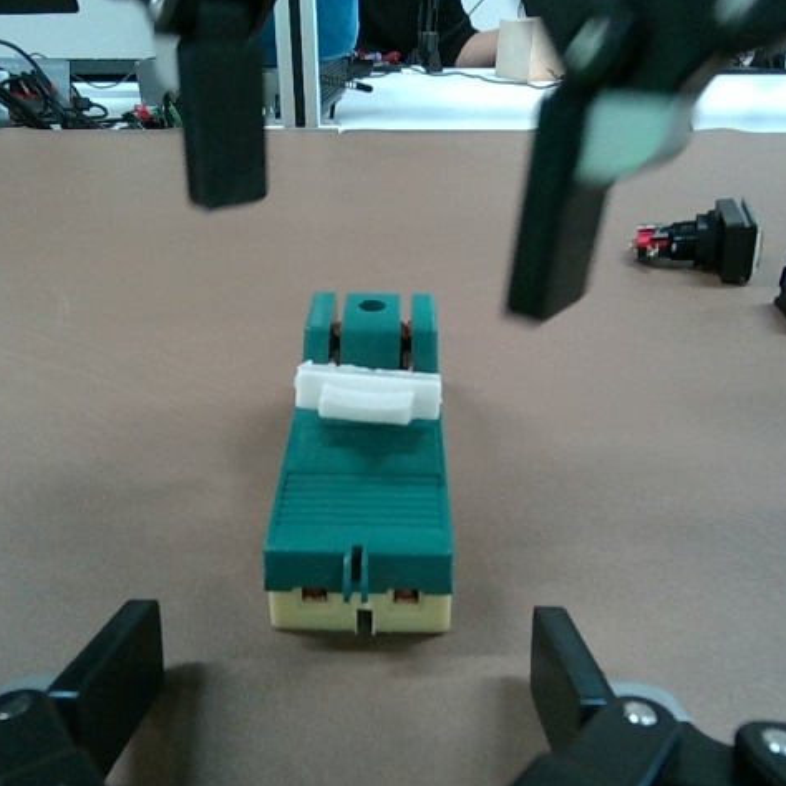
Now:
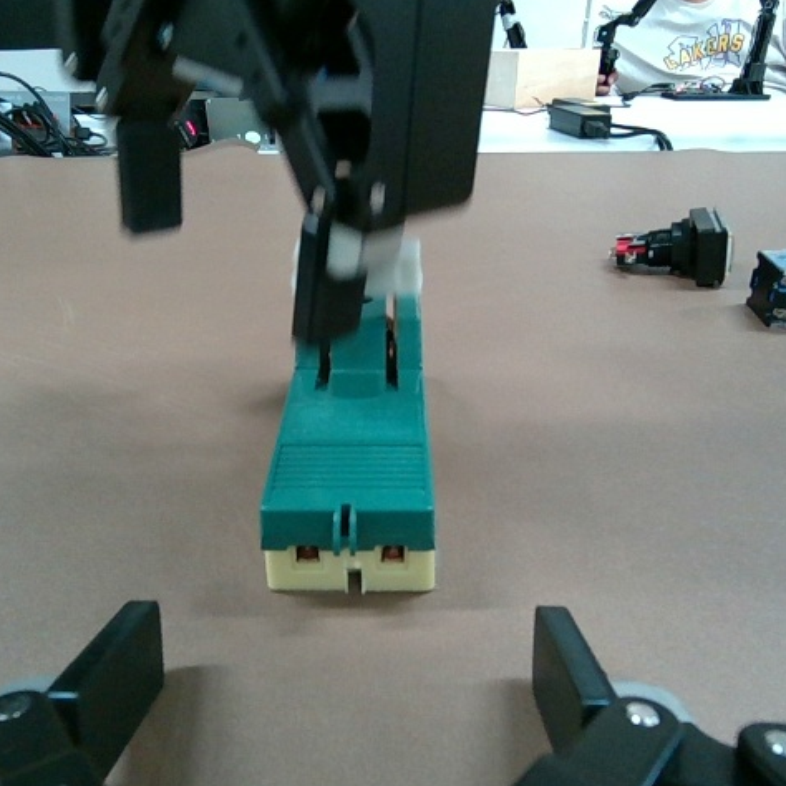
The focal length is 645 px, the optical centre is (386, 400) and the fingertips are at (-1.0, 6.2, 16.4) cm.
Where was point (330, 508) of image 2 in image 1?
[340, 549]
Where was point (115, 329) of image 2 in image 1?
[114, 325]
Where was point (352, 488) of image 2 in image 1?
[364, 525]
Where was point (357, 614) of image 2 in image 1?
[366, 658]
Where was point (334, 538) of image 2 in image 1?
[344, 581]
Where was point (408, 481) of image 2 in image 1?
[424, 519]
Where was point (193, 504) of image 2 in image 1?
[193, 525]
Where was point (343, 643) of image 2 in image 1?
[351, 690]
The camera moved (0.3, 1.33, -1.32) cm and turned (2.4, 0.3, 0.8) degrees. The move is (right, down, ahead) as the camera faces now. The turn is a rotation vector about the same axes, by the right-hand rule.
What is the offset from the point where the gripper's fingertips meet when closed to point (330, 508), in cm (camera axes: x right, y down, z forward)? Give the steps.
Same point in image 1: (340, 549)
Lens distortion: small
Without the rotation = (340, 549) rotated by (-2.4, -0.3, -0.8) degrees = (338, 578)
Parallax in y = 578 − 508 = 70 px
Pixels from centre = 578 − 400 = 178 px
Depth = (focal length × move down − pixels from centre × move ahead) ÷ parallax = (645 × 1.33 − 178 × (-1.32)) ÷ 70 = (857.85 − (-234.96)) ÷ 70 = 1092.81 ÷ 70 = 15.6 cm
Right of the camera = (x − centre x) × depth ÷ focal length = (330 − 386) × 15.6 ÷ 645 = -1.4 cm
Down from the camera = (y − centre y) × depth ÷ focal length = (508 − 400) × 15.6 ÷ 645 = 2.6 cm
Offset = (right, down, depth) − fingertips = (-1.4, 2.6, 15.6) − (-1.0, 6.2, 16.4) = (-0.4, -3.6, -0.8) cm
Between the fingers? no
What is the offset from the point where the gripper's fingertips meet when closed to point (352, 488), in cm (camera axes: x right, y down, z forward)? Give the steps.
Same point in image 1: (364, 525)
Lens distortion: small
Without the rotation = (364, 525) rotated by (-2.4, -0.3, -0.8) degrees = (362, 554)
Parallax in y = 554 − 488 = 66 px
Pixels from centre = 554 − 400 = 154 px
Depth = (focal length × move down − pixels from centre × move ahead) ÷ parallax = (645 × 1.33 − 154 × (-1.32)) ÷ 66 = (857.85 − (-203.28)) ÷ 66 = 1061.13 ÷ 66 = 16.1 cm
Right of the camera = (x − centre x) × depth ÷ focal length = (352 − 386) × 16.1 ÷ 645 = -0.8 cm
Down from the camera = (y − centre y) × depth ÷ focal length = (488 − 400) × 16.1 ÷ 645 = 2.2 cm
Offset = (right, down, depth) − fingertips = (-0.8, 2.2, 16.1) − (-1.0, 6.2, 16.4) = (0.2, -4.0, -0.3) cm
Between the fingers? no
